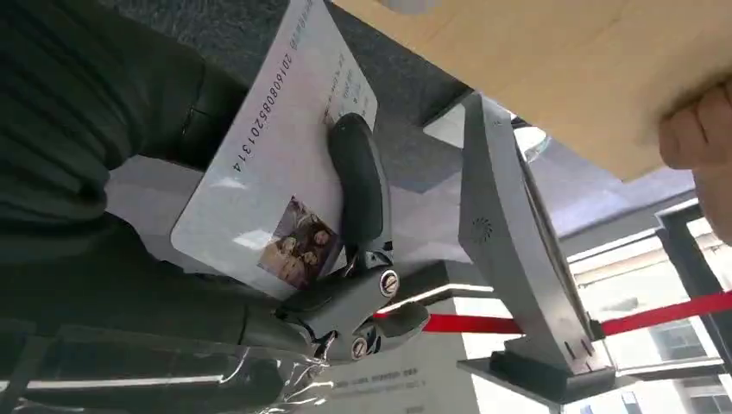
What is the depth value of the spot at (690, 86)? The spot at (690, 86) sits about 32.2 centimetres away.
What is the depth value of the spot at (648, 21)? The spot at (648, 21) sits about 25.5 centimetres away.
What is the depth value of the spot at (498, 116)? The spot at (498, 116) sits about 143.9 centimetres away.
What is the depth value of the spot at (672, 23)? The spot at (672, 23) sits about 26.0 centimetres away.
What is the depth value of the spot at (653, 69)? The spot at (653, 69) sits about 29.8 centimetres away.
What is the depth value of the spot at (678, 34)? The spot at (678, 34) sits about 26.9 centimetres away.
